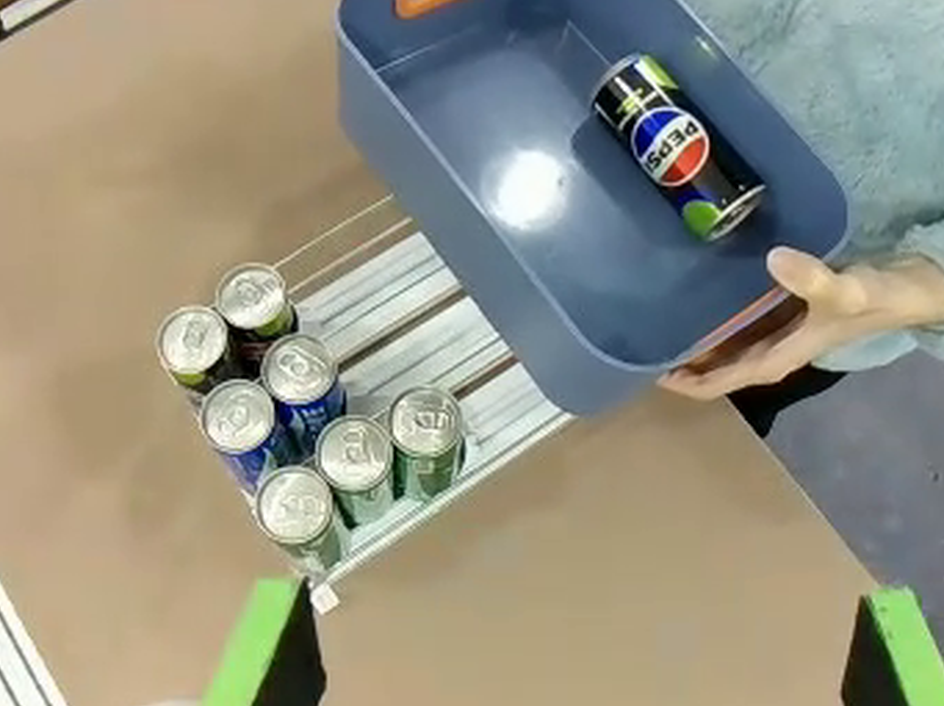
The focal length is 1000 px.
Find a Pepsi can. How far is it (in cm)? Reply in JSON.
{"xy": [707, 181], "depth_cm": 60.6}
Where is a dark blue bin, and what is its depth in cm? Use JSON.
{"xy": [477, 42], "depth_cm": 65.9}
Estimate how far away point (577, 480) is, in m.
0.80
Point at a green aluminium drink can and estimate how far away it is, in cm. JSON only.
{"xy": [422, 416], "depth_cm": 66.2}
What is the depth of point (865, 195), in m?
0.69
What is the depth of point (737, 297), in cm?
61.2
